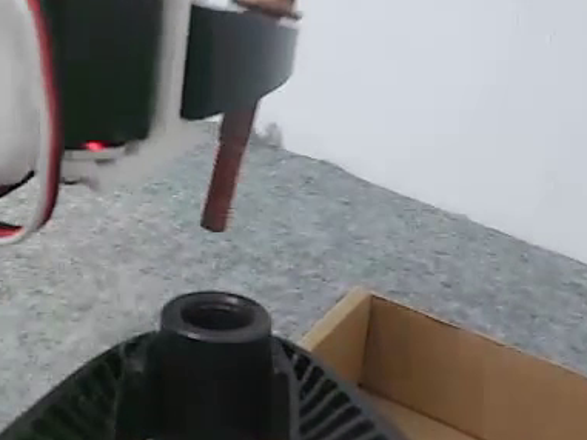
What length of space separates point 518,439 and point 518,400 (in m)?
0.014

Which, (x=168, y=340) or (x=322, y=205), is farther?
(x=322, y=205)

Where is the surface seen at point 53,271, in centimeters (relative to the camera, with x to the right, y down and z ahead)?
(-10.7, 2.3, 30.4)

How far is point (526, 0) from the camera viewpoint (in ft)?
1.268

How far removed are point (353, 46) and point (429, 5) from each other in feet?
0.176

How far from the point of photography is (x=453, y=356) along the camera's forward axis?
0.246 meters

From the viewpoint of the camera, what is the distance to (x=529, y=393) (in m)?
0.240

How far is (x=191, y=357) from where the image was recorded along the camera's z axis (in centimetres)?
10.9

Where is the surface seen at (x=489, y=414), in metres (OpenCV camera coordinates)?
(0.066, 0.066, 0.247)

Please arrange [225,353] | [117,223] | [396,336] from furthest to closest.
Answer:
[117,223] > [396,336] > [225,353]

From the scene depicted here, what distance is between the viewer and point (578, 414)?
23.7cm

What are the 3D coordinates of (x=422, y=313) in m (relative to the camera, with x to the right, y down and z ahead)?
(0.044, 0.032, 0.246)

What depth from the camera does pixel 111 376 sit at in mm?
107

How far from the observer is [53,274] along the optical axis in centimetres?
30.1

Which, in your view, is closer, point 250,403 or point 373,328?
point 250,403

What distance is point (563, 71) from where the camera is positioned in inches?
15.27

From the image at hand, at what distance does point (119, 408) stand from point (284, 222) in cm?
28.4

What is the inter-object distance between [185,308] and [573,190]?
0.333 m

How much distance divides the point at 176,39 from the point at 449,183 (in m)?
0.334

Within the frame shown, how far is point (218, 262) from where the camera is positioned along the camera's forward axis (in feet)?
1.097

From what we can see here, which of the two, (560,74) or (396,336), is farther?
(560,74)

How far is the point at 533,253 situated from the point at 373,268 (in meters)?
0.107

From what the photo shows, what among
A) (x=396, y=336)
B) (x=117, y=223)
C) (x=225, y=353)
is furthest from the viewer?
(x=117, y=223)
